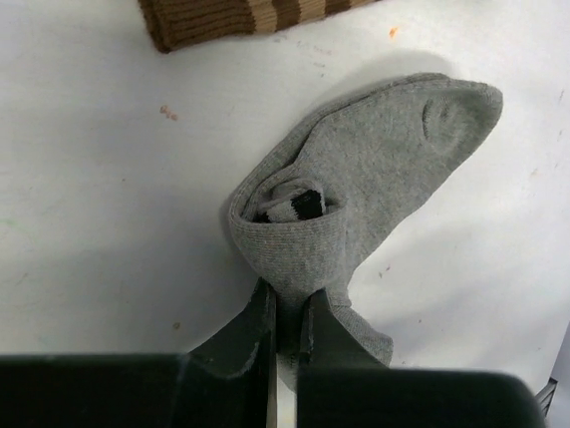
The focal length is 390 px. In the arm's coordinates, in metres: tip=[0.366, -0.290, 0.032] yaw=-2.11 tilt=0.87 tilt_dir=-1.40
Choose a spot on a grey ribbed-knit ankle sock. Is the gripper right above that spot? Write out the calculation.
Grey ribbed-knit ankle sock: at (364, 162)
Going straight down, the gripper lands at: (263, 269)
Error right in the image ≈ 0.046 m
Error up in the image ≈ 0.042 m
Image right, in the arm's axes = (cos(yaw), sin(yaw)) = (cos(-2.11), sin(-2.11)) = (-0.513, -0.858)
Image up, in the arm's axes = (-sin(yaw), cos(yaw)) = (0.858, -0.513)
Move = error right × image right + error up × image up = 0.046 × (-0.513, -0.858) + 0.042 × (0.858, -0.513) = (0.012, -0.061) m
Target = tip + move = (0.366, -0.290) + (0.012, -0.061) = (0.378, -0.351) m
Length of the move = √(0.012² + (-0.061)²) = 0.062 m
Lined up (within 0.02 m)? 0.062 ≥ 0.02, so no
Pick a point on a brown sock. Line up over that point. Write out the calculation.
Brown sock: at (179, 24)
Going straight down, the gripper lands at: (263, 269)
Error right in the image ≈ -0.034 m
Error up in the image ≈ 0.087 m
Image right, in the arm's axes = (cos(yaw), sin(yaw)) = (cos(-2.11), sin(-2.11)) = (-0.513, -0.858)
Image up, in the arm's axes = (-sin(yaw), cos(yaw)) = (0.858, -0.513)
Move = error right × image right + error up × image up = -0.034 × (-0.513, -0.858) + 0.087 × (0.858, -0.513) = (0.092, -0.015) m
Target = tip + move = (0.366, -0.290) + (0.092, -0.015) = (0.458, -0.305) m
Length of the move = √(0.092² + (-0.015)²) = 0.093 m
Already lined up (within 0.02 m)? 0.093 ≥ 0.02, so no
